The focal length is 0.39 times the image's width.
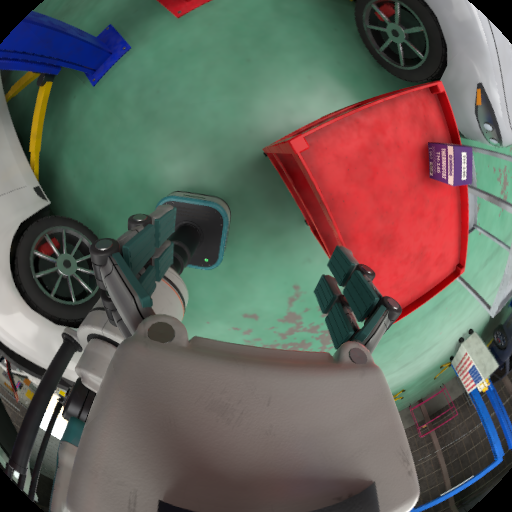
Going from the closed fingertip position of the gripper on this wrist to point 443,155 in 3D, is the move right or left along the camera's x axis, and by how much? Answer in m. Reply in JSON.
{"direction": "right", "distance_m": 0.388}

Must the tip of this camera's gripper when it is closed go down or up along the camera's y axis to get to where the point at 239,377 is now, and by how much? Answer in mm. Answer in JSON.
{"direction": "down", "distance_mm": 30}

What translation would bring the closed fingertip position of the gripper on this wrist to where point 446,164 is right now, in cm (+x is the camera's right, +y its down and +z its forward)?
(39.3, -18.6, 9.7)

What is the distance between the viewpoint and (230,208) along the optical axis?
1.29 m

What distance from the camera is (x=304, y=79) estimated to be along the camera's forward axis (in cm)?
86.2

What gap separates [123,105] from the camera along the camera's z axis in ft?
2.85

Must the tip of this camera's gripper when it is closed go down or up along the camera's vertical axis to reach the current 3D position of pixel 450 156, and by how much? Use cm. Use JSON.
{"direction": "up", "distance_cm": 19.6}

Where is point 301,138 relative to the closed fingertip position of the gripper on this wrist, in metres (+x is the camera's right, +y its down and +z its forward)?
(0.074, -0.183, 0.123)

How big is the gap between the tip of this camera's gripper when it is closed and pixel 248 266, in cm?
136.7

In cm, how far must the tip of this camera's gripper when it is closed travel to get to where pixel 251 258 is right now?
133.0

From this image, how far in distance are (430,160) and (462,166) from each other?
0.267 feet

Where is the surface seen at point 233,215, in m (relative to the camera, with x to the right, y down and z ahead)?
(-0.150, -0.270, 1.312)

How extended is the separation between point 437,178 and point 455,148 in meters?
0.09

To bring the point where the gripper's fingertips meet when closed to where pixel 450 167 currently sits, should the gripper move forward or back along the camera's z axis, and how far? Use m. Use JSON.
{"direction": "forward", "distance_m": 0.088}

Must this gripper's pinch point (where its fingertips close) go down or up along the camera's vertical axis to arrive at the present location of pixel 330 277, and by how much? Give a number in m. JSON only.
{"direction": "down", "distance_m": 0.019}

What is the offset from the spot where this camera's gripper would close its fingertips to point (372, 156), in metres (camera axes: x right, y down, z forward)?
(0.226, -0.189, 0.157)

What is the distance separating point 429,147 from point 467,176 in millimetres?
109

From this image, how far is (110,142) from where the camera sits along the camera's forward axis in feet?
3.25

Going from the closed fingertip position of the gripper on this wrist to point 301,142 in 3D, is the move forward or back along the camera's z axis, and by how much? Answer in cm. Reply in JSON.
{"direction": "forward", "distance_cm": 12.6}

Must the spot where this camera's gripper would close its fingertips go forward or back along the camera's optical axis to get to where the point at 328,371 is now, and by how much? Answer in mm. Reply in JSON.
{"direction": "back", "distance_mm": 102}
